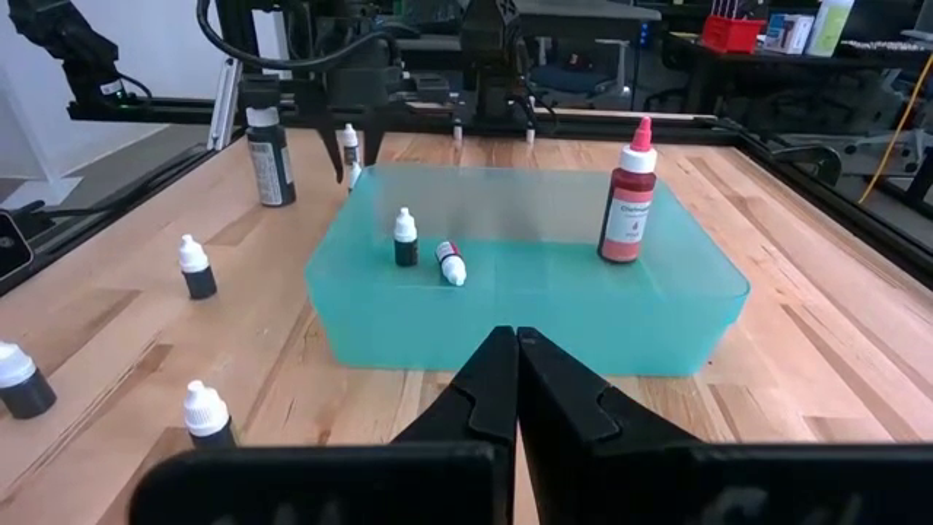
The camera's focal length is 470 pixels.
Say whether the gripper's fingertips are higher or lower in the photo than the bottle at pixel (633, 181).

lower

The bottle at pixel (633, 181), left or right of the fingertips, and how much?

right 0.115 meters

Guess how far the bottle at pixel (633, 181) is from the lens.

0.369 meters

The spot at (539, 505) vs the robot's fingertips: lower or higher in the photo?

lower

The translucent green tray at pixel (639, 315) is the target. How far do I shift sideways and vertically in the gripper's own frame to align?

right 0.082 meters, then down 0.064 meters

